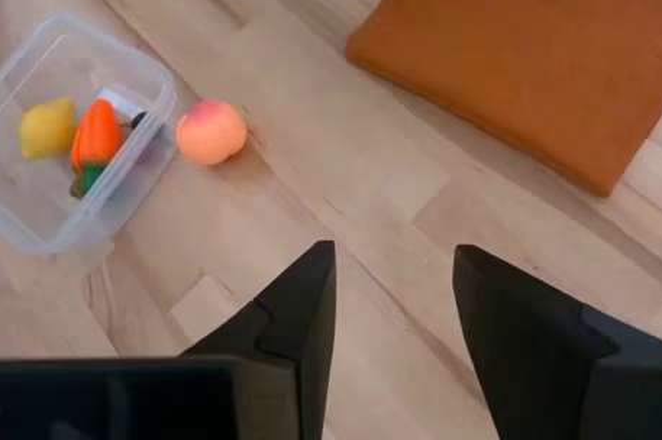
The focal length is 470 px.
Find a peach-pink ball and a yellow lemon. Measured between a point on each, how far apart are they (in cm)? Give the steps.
Peach-pink ball: at (212, 130), depth ≈ 36.0 cm
Yellow lemon: at (47, 125), depth ≈ 40.6 cm
Gap across the image ≈ 15.8 cm
Depth gap = 40.6 − 36.0 = 4.6 cm
Distance = √(gap across the image² + depth gap²) = √(15.8² + 4.6²) = 16.5 cm
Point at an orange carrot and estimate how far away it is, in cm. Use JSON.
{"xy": [94, 135], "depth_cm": 38.5}
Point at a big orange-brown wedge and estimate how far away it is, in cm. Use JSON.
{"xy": [564, 35], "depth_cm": 36.2}
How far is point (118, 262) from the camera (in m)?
0.391
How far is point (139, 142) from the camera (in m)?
0.347
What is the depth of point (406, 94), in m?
0.381
